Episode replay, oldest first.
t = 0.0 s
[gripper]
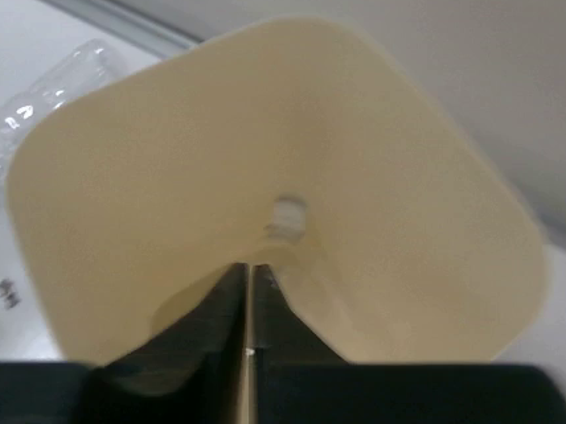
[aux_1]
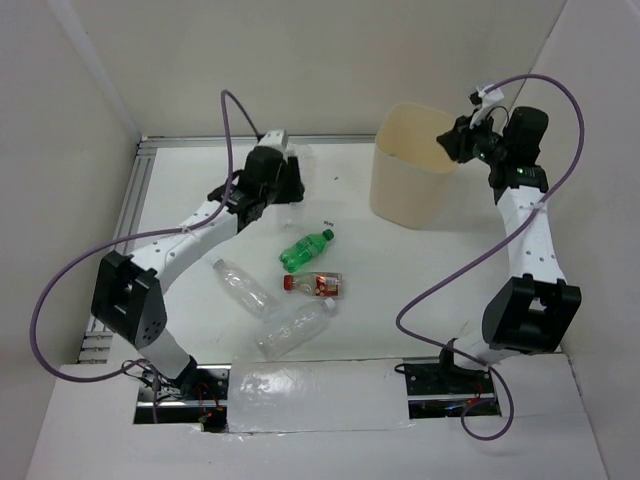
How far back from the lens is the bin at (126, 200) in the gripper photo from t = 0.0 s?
12.1 inches

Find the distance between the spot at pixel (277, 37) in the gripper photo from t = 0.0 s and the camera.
10.5 inches

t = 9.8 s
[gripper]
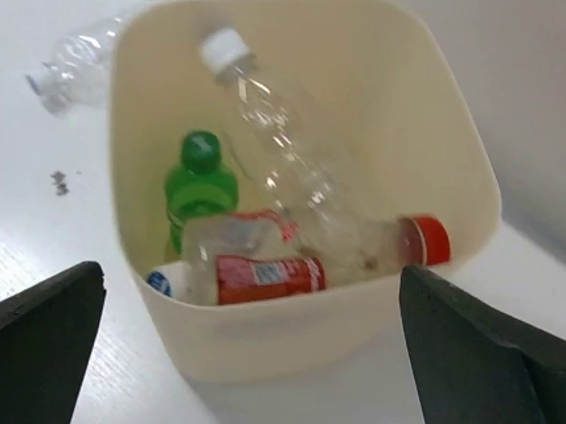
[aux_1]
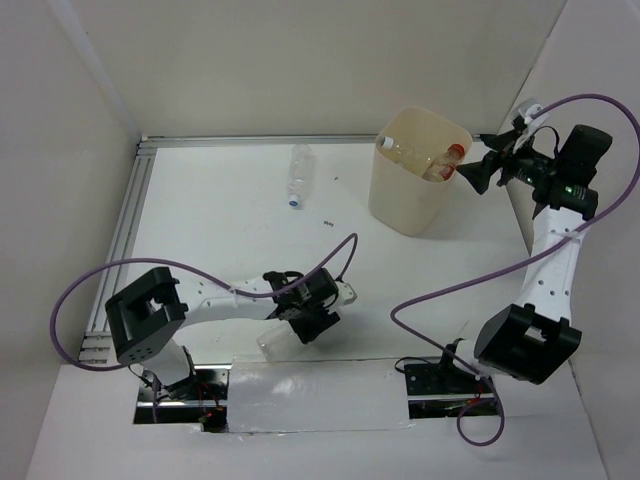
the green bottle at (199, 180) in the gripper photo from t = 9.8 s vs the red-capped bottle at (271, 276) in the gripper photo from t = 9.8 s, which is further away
the green bottle

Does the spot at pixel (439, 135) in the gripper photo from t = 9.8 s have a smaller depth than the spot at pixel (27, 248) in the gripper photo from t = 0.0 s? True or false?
false

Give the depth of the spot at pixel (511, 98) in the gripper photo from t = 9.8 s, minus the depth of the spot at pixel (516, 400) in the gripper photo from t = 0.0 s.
20.1 inches

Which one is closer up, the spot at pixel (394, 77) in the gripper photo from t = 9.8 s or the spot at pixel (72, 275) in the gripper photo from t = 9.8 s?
the spot at pixel (72, 275) in the gripper photo from t = 9.8 s

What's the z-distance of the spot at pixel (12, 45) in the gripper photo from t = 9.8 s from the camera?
24.2 inches

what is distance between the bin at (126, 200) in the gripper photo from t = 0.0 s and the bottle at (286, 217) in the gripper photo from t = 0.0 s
5.9 inches

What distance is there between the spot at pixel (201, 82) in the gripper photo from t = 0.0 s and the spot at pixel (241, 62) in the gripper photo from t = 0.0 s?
0.9 inches

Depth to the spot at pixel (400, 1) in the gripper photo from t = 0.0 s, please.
17.5 inches

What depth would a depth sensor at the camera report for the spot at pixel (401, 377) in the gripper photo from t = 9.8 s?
19.4 inches

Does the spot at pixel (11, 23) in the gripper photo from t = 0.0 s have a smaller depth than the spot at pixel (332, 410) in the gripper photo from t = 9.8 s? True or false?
false

